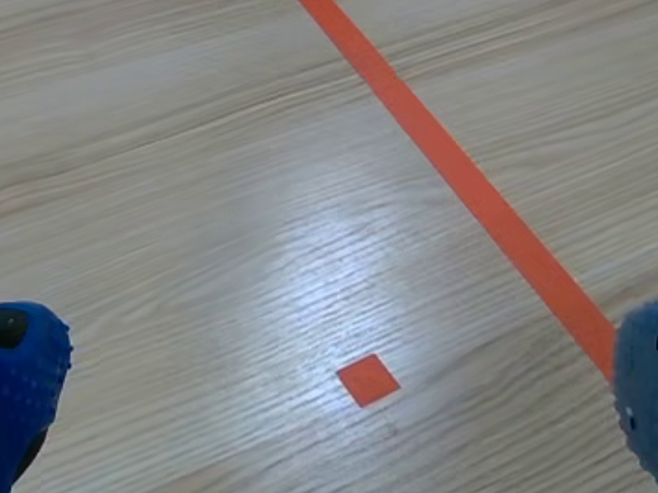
Estimate depth: the spot at (506, 475).
=> 0.281m.
Can you estimate how far the spot at (13, 288) is from the spot at (214, 130)?
=> 0.132m.
Let me check the distance from the spot at (506, 475) to the spot at (532, 206).
=> 0.141m.
the depth at the spot at (493, 221)?
=> 0.359m.
Which of the spot at (13, 288) or the spot at (227, 97) is the shorter distance from the camera?
=> The spot at (13, 288).
What distance is the spot at (532, 206) from the camera at?
=> 0.366m.
I'd like to know the distance between the spot at (227, 97) and the spot at (493, 221).
=> 0.159m.
The spot at (214, 130) is how far from the camera?
=> 0.388m.
